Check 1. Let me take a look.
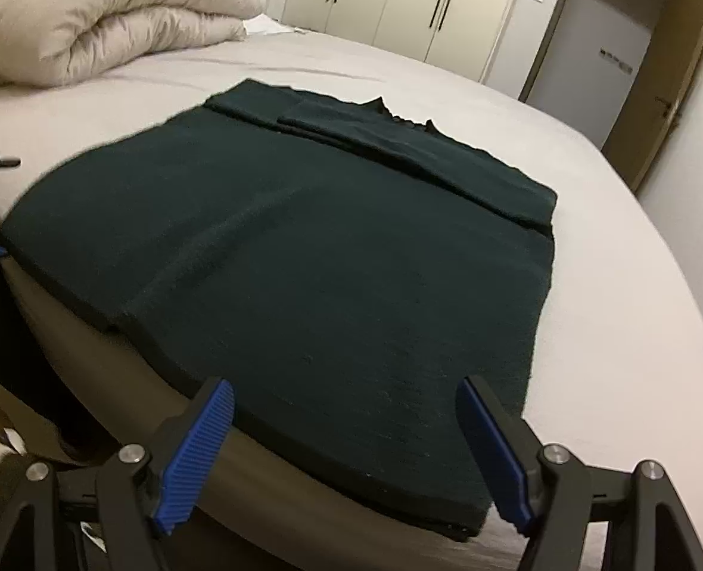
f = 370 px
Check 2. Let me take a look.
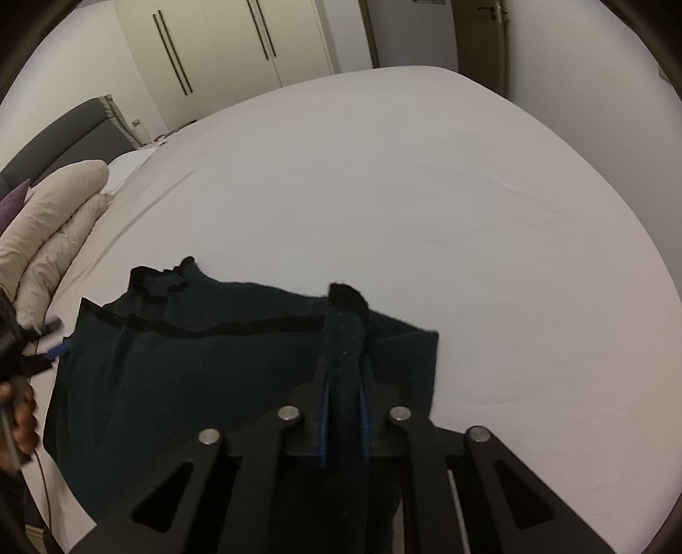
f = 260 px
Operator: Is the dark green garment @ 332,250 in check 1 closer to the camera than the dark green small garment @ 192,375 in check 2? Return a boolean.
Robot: false
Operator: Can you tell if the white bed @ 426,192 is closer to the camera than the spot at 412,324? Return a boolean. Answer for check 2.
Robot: false
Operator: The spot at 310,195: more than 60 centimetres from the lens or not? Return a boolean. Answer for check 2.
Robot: false
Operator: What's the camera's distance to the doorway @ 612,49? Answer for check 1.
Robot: 203.9 centimetres
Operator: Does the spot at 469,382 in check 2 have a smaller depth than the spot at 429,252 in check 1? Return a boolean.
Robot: true
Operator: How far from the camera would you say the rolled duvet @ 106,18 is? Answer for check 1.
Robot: 49.8 centimetres
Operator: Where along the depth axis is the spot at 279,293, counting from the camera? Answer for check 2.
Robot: 19.1 centimetres
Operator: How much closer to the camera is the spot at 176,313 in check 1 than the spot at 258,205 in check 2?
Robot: 11.2 centimetres
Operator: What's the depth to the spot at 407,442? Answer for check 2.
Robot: 6.6 centimetres
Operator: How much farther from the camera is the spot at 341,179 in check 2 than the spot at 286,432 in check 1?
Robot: 12.5 centimetres
